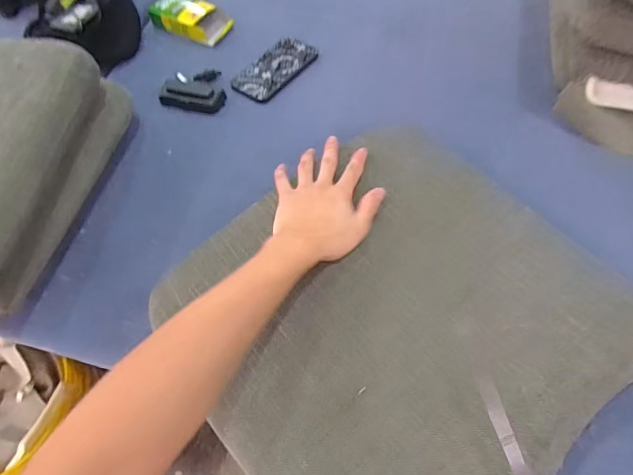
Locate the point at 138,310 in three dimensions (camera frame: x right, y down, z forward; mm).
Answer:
(-224, 92, 529)

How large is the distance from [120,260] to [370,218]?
0.330 metres

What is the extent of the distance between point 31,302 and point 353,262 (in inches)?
15.31

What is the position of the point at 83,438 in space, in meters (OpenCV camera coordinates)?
(-0.133, 0.115, 0.241)

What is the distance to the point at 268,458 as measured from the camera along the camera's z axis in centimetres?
38.9

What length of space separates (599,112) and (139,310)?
68.8 cm

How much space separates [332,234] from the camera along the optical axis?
1.478ft

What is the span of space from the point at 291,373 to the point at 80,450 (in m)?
0.212

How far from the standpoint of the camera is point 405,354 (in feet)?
1.396

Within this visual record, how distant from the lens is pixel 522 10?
0.798 m

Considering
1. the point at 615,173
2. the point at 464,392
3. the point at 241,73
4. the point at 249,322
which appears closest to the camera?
the point at 249,322

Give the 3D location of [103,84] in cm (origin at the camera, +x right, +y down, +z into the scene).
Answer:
(-30.5, -21.9, 60.5)

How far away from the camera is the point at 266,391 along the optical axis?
413 mm

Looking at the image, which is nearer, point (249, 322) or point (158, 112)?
point (249, 322)

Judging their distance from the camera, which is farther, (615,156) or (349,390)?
(615,156)

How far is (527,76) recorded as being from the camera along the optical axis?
0.727 meters

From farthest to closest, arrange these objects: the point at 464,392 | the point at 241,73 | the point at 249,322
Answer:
the point at 241,73 > the point at 464,392 > the point at 249,322

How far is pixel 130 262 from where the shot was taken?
1.809 feet

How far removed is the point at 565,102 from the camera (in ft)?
2.033

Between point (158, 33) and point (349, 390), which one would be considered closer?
point (349, 390)

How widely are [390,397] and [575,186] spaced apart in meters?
0.432

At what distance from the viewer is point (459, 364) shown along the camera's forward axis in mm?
413

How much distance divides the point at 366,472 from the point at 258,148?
47.3 centimetres
